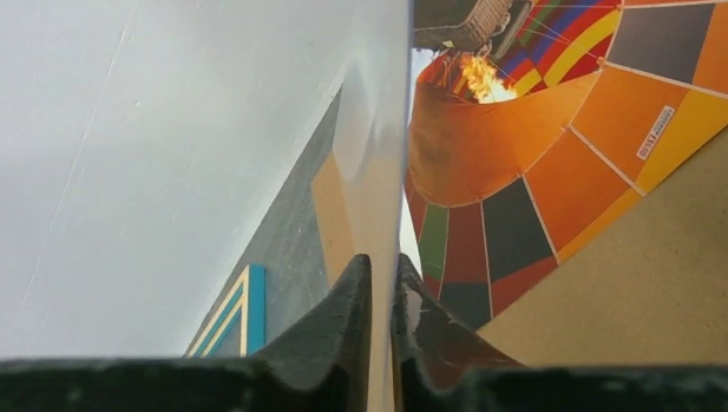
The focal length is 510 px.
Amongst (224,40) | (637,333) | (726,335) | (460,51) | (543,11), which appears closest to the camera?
(726,335)

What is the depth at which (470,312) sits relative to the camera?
0.928 ft

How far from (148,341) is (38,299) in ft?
0.564

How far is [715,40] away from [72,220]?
0.723 m

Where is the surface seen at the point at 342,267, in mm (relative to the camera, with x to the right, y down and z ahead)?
(-18, 52, 438)

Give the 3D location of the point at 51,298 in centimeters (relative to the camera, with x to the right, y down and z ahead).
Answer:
(-45.2, 13.3, 75.5)

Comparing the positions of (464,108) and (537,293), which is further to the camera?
(464,108)

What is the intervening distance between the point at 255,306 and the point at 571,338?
1.360 ft

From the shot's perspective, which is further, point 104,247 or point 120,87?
point 104,247

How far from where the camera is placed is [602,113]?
24.6 centimetres

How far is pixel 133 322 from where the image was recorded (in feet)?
2.669

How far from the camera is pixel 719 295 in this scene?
176mm

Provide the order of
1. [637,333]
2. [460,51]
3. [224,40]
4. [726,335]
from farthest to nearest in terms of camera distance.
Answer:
[224,40] > [460,51] > [637,333] > [726,335]

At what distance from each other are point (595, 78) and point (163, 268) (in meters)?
0.671

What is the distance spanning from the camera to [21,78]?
1.877 ft

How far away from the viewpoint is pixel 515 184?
285 millimetres

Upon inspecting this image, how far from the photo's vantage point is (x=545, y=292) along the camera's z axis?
0.243 meters

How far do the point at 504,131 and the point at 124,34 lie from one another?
1.493 feet

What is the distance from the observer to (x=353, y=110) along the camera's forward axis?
0.576 m

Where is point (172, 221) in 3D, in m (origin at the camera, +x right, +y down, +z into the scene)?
(-0.263, 0.021, 0.717)

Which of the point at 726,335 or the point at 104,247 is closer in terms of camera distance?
the point at 726,335

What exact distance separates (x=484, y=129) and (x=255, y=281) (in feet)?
1.202

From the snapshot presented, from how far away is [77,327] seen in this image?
799 millimetres
